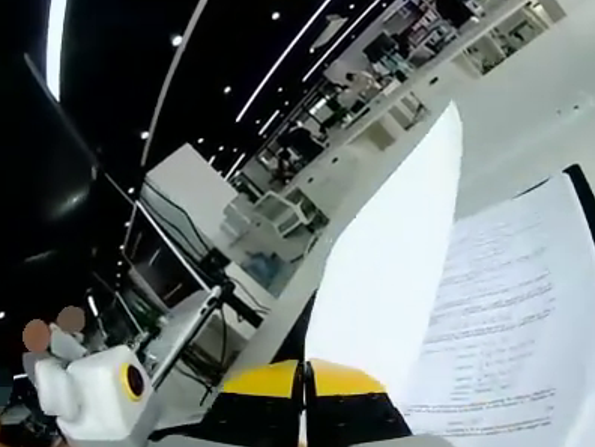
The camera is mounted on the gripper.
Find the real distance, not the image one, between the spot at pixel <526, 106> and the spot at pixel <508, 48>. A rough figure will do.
roughly 3990mm
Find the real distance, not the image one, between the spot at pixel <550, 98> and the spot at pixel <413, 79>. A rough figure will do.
roughly 2338mm
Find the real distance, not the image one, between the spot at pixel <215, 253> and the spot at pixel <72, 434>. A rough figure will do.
roughly 4446mm
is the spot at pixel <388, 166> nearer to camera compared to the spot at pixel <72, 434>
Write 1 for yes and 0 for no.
0
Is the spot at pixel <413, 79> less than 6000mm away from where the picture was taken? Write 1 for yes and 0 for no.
1
